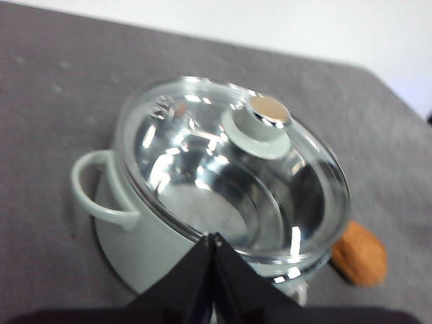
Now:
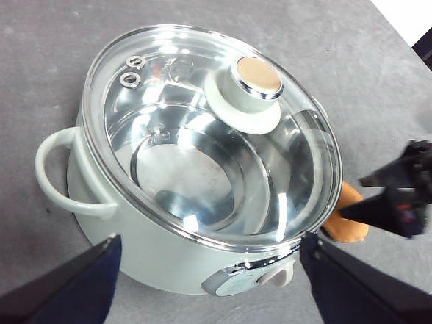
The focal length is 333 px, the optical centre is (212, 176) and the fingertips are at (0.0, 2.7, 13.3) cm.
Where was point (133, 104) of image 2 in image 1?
[159, 142]
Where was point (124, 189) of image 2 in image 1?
[149, 200]
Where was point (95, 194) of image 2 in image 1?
[121, 205]
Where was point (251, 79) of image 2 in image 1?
[263, 111]
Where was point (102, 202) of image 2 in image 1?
[126, 211]
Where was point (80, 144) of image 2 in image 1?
[111, 164]
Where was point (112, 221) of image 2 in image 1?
[133, 234]
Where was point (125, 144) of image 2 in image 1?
[149, 177]
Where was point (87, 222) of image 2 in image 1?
[110, 240]
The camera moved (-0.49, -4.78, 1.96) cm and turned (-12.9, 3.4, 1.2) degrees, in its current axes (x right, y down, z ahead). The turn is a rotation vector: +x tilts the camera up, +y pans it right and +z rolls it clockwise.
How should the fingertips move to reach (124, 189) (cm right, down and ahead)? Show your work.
Same point in image 1: (149, 200)
Lens distortion: small
Without the rotation = (149, 200) rotated by (12.9, -3.4, -1.2) degrees = (127, 126)
Disparity in y = 126 - 189 = -63 px
Pixels from centre = 126 - 176 = -50 px
Depth = (focal length × move down - pixels from centre × move ahead) / disparity = (333 × (-4.78) - (-50) × 1.96) / (-63) = (-1591.74 - (-98)) / (-63) = -1493.74 / (-63) = 23.7 cm
Right of the camera = (x - centre x) × depth / focal length = (124 - 212) × 23.7 / 333 = -6.3 cm
Down from the camera = (y - centre y) × depth / focal length = (189 - 176) × 23.7 / 333 = 0.9 cm
From the fingertips = (right, down, depth) - fingertips = (-6.3, 0.9, 23.7) - (0.0, 2.7, 13.3) = (-6.3, -1.8, 10.4) cm
Between the fingers? no
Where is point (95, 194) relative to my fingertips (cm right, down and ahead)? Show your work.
Same point in image 1: (121, 205)
Lens distortion: small
Without the rotation = (121, 205) rotated by (12.9, -3.4, -1.2) degrees = (99, 132)
Disparity in y = 132 - 194 = -62 px
Pixels from centre = 132 - 176 = -44 px
Depth = (focal length × move down - pixels from centre × move ahead) / disparity = (333 × (-4.78) - (-44) × 1.96) / (-62) = (-1591.74 - (-86.24)) / (-62) = -1505.5 / (-62) = 24.3 cm
Right of the camera = (x - centre x) × depth / focal length = (95 - 212) × 24.3 / 333 = -8.5 cm
Down from the camera = (y - centre y) × depth / focal length = (194 - 176) × 24.3 / 333 = 1.3 cm
From the fingertips = (right, down, depth) - fingertips = (-8.5, 1.3, 24.3) - (0.0, 2.7, 13.3) = (-8.5, -1.4, 11.0) cm
Between the fingers? no
